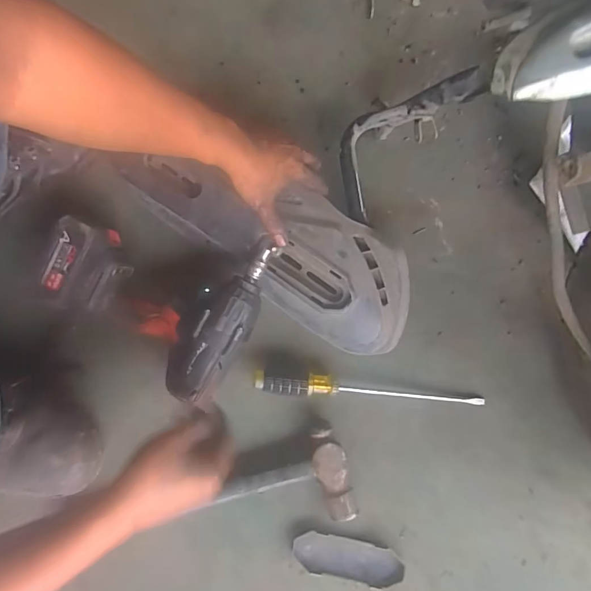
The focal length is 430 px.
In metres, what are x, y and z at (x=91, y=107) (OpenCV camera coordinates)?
(-0.156, -0.144, 0.317)

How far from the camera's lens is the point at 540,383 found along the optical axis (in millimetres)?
568

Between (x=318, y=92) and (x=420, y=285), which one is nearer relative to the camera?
(x=420, y=285)

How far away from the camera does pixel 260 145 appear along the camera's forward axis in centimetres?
47.6

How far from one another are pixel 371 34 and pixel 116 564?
0.81 m

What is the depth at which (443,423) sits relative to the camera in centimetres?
55.7

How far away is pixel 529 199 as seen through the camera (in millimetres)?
627

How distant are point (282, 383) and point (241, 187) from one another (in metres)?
0.24

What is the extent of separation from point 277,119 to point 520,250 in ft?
1.32

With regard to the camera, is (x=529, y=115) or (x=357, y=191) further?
(x=529, y=115)

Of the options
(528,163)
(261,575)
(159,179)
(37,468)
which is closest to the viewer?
(37,468)

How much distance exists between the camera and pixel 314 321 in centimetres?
55.0

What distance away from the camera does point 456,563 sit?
1.718 feet

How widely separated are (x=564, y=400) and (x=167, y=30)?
783 millimetres

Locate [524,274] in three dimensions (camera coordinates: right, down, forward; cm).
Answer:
(31.4, -2.9, 60.6)

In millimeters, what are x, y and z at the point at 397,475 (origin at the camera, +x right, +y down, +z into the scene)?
(125, 223, 540)

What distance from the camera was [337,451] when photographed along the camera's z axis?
1.692 feet

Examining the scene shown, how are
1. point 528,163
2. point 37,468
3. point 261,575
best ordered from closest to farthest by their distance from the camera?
point 37,468 → point 261,575 → point 528,163

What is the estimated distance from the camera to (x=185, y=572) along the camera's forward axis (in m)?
0.50

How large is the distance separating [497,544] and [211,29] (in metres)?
0.83

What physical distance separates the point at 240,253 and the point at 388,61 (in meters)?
0.40

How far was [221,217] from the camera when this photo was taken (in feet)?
1.75

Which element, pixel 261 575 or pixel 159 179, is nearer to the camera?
pixel 261 575
